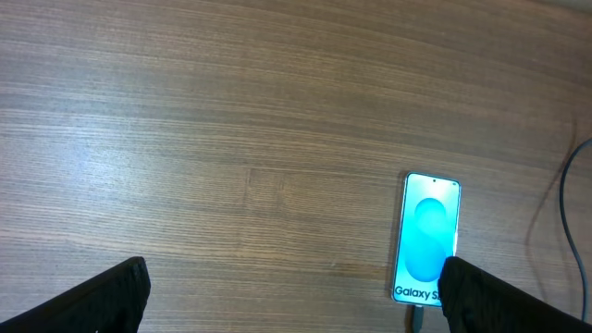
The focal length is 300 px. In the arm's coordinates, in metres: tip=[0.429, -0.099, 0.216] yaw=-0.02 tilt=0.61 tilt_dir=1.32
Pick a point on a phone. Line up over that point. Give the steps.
Phone: at (428, 228)
Spot straight below the gripper: (261, 227)
Error right in the picture ≈ 0.191 m
Error up in the picture ≈ 0.000 m
Picture right, in the arm's axes = (cos(yaw), sin(yaw)) = (cos(-0.02), sin(-0.02)) = (1.000, -0.020)
Picture up, in the arm's axes = (-sin(yaw), cos(yaw)) = (0.020, 1.000)
Move = error right × picture right + error up × picture up = 0.191 × (1.000, -0.020) + 0.000 × (0.020, 1.000) = (0.191, -0.004) m
New position = tip + move = (0.429, -0.099) + (0.191, -0.004) = (0.620, -0.103) m
Distance to move = √(0.191² + (-0.004)²) = 0.191 m
Lined up to begin with (within 0.02 m)? 0.191 ≥ 0.02, so no
